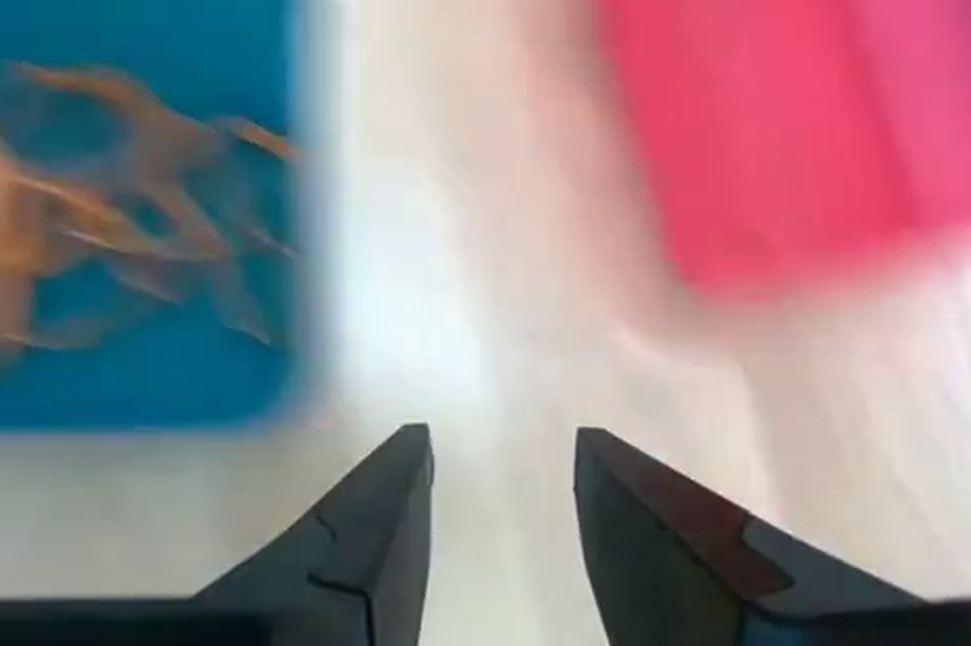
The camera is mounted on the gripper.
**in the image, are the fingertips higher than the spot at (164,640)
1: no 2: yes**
2

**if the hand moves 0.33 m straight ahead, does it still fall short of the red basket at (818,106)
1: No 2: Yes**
1

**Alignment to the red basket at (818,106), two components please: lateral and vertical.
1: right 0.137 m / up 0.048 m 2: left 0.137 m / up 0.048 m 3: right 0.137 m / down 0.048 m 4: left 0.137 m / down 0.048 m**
1

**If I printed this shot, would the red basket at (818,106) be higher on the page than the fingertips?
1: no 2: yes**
2

